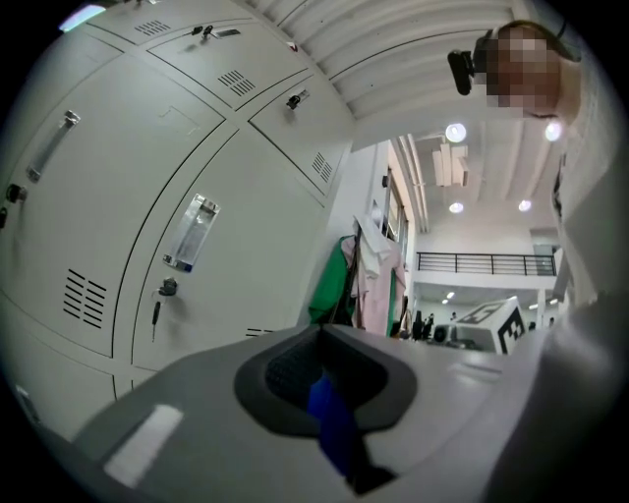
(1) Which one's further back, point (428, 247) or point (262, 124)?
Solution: That's point (428, 247).
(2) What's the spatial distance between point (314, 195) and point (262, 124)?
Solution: Approximately 20.1cm.
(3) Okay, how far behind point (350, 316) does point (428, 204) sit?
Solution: Point (428, 204) is farther by 424.2cm.
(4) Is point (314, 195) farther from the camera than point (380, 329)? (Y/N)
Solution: N
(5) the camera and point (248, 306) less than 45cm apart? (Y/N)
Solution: Y
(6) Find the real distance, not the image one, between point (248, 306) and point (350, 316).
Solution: Close to 70.3cm.
